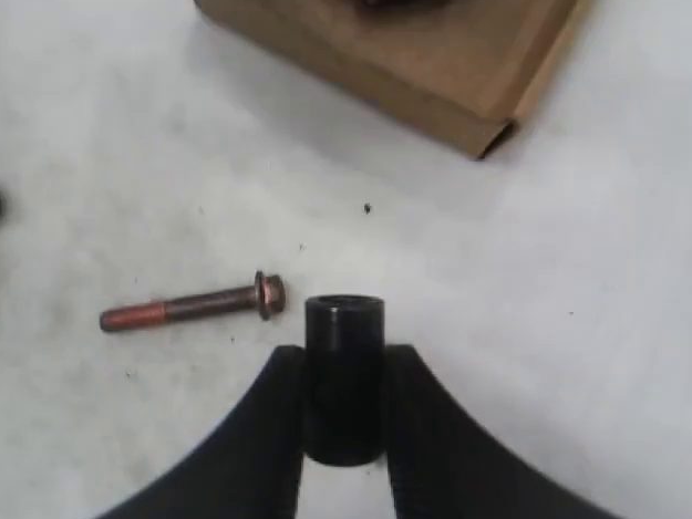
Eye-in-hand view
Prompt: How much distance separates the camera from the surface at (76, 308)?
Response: 23cm

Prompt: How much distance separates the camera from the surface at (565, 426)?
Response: 23cm

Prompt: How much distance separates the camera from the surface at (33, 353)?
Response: 23cm

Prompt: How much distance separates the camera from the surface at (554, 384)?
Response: 23cm

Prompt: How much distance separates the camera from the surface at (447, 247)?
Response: 24cm

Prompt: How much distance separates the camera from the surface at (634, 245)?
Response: 24cm

